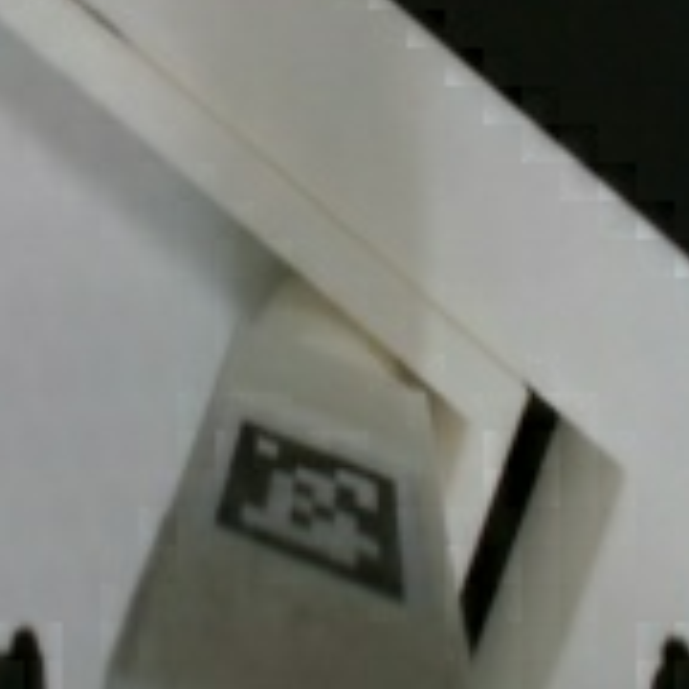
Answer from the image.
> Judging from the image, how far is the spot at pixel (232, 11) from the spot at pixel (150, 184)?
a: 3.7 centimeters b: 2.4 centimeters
a: 3.7 centimeters
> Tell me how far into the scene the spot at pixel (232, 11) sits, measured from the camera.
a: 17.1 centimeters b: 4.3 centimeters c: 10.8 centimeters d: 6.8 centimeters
c: 10.8 centimeters
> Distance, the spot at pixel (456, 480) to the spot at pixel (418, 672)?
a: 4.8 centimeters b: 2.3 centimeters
a: 4.8 centimeters
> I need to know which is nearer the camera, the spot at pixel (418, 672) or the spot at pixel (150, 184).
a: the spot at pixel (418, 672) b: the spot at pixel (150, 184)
a: the spot at pixel (418, 672)
